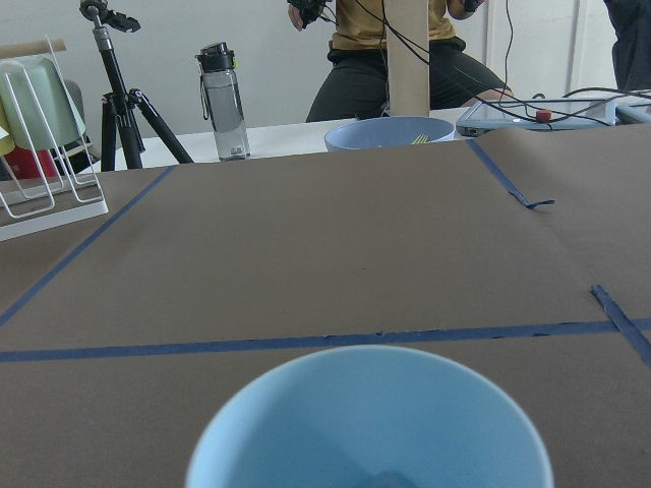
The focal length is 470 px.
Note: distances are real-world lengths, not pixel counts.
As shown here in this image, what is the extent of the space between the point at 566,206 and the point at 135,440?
0.369 m

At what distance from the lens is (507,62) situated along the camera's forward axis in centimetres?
232.7

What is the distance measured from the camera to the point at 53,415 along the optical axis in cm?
24.6

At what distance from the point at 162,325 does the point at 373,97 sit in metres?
1.258

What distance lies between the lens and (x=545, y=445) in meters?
0.199

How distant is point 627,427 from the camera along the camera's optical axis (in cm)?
20.2

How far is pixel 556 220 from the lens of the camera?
1.258 ft

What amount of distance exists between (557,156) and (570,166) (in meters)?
0.034

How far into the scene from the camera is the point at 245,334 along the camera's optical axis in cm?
29.1

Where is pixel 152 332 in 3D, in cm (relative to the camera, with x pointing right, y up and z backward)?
(-11.2, -5.5, -30.4)

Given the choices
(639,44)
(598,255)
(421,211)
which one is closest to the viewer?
(598,255)

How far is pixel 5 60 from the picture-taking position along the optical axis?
1.514 feet

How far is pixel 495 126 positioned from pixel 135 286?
2.676 feet

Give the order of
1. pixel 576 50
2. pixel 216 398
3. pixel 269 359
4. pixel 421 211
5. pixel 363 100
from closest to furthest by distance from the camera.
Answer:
pixel 216 398 → pixel 269 359 → pixel 421 211 → pixel 363 100 → pixel 576 50

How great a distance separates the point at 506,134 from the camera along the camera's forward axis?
2.012 feet

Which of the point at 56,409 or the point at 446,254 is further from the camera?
the point at 446,254

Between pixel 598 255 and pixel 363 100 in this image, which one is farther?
pixel 363 100

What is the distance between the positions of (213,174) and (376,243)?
0.300 m

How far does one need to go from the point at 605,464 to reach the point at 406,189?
326mm

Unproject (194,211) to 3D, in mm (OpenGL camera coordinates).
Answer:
(-135, 36, -487)

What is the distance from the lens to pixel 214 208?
490 mm

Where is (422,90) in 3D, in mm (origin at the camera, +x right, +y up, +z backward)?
(236, 381, -1156)

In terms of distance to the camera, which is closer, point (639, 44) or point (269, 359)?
point (269, 359)
